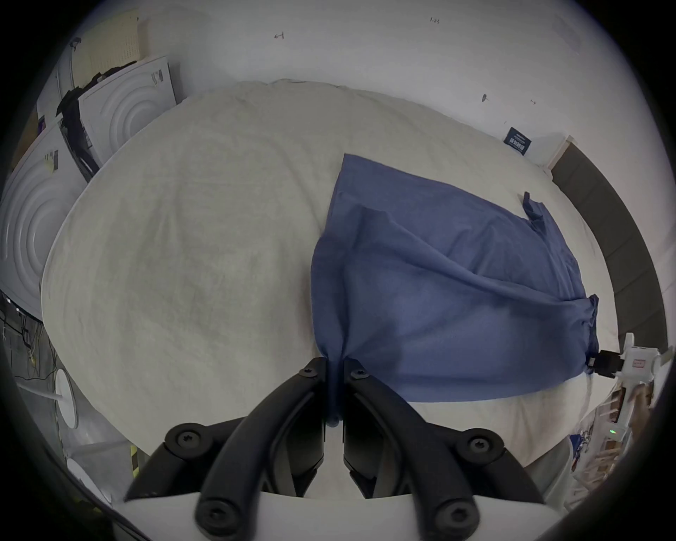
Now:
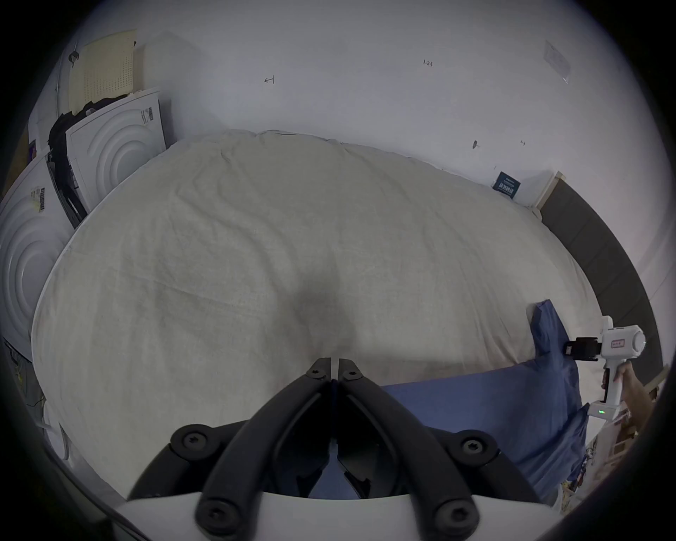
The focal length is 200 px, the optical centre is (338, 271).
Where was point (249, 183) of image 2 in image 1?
[265, 111]
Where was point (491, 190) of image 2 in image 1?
[502, 144]
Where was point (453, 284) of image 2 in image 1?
[458, 188]
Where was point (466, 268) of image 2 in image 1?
[470, 182]
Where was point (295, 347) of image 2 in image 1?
[307, 207]
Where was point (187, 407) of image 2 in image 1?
[192, 267]
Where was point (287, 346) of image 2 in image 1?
[300, 206]
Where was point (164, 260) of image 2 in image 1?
[187, 164]
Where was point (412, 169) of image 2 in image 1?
[421, 111]
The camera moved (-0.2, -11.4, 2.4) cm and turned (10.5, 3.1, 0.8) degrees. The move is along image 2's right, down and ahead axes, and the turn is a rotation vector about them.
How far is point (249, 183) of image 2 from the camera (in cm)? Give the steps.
Match in image 1: (265, 111)
Lens distortion: too large to triangulate
Depth by eye ≈ 39.4 cm
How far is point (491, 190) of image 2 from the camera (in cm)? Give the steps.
Match in image 1: (502, 144)
Lens distortion: too large to triangulate
Depth by eye ≈ 75.8 cm
